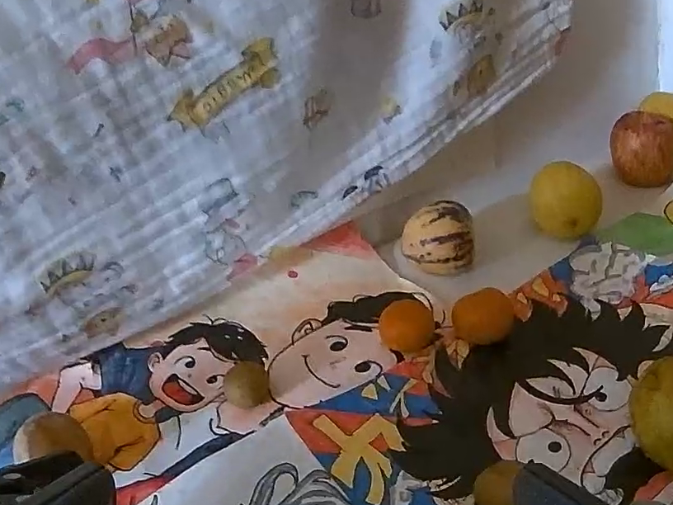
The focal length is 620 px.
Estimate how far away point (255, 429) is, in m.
0.355
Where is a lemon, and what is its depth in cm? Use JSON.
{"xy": [565, 200], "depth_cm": 40.9}
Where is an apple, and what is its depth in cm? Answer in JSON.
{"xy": [643, 148], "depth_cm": 44.2}
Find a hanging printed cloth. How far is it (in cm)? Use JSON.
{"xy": [60, 41], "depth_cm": 28.7}
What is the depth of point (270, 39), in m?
0.333
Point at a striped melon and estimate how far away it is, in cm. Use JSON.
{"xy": [437, 239], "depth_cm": 40.5}
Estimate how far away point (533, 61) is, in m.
0.424
